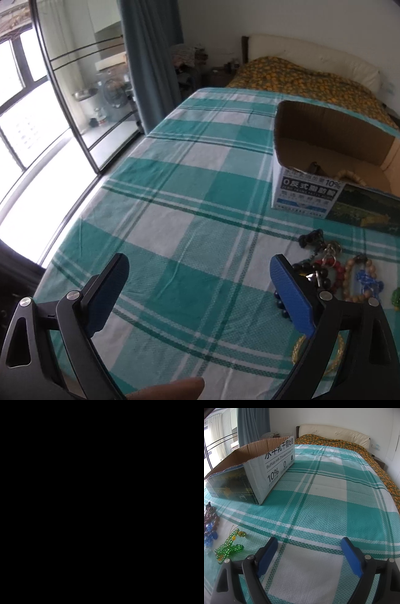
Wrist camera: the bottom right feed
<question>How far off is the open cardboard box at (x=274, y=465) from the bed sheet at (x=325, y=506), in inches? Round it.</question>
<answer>The distance is about 5 inches.</answer>
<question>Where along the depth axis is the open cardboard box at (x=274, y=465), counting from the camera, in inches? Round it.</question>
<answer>6 inches, roughly.</answer>
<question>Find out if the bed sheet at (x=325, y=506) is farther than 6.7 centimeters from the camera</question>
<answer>Yep</answer>
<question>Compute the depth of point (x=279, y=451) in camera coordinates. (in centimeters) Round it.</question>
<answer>It's about 16 centimeters away.</answer>
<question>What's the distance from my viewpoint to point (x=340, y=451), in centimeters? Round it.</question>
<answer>Estimated at 41 centimeters.</answer>
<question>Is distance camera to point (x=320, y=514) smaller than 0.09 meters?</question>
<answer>Nope</answer>
